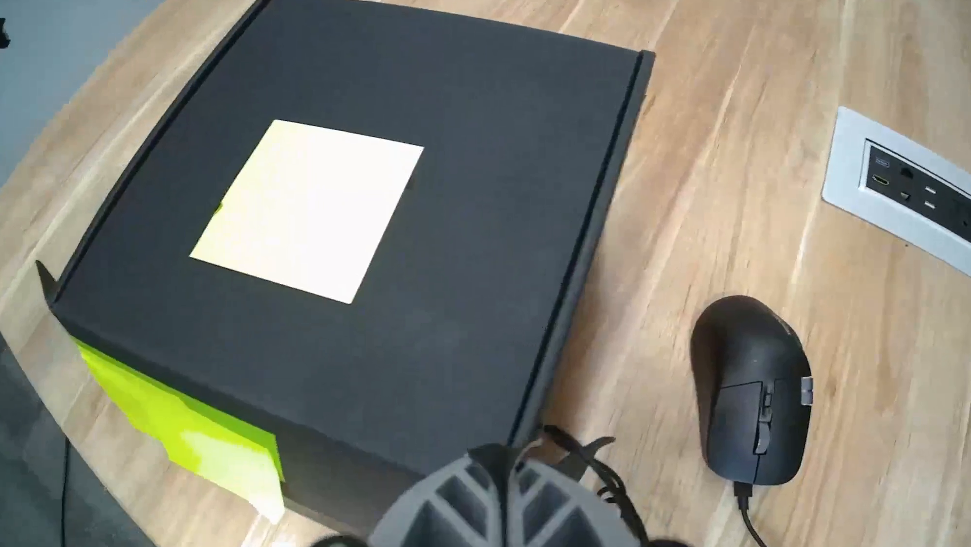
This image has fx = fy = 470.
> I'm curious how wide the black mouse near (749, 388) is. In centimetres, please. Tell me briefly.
Around 6.9 centimetres across.
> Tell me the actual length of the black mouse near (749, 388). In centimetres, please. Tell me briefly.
That's around 12.2 centimetres.
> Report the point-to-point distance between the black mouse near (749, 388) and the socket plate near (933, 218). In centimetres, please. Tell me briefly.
Around 26.8 centimetres, point to point.
